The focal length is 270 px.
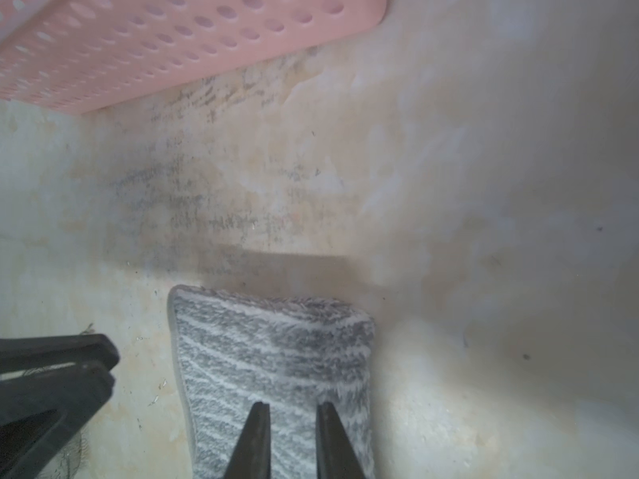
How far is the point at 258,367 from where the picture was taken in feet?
0.390

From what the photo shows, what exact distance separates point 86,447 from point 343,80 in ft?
1.451

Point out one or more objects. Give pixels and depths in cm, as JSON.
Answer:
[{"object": "square dishcloth", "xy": [275, 352], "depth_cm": 11.5}]

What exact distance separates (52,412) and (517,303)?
176 mm

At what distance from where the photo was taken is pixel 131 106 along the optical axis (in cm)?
21.9

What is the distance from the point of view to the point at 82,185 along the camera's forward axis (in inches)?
10.47

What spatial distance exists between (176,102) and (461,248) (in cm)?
20.4

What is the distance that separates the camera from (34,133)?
321mm

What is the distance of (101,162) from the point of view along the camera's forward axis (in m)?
0.247

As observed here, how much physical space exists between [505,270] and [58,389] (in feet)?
0.544

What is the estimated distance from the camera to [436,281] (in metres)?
0.119

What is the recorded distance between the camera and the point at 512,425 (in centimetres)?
10.9

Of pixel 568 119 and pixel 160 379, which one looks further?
pixel 160 379

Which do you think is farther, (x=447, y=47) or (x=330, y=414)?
(x=447, y=47)

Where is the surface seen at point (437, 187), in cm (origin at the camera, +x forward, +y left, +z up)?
(11.8, -4.9, 2.0)

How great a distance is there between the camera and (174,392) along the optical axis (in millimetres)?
208

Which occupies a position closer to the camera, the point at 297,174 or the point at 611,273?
the point at 611,273

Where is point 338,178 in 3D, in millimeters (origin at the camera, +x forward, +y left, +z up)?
(137, -9, 28)
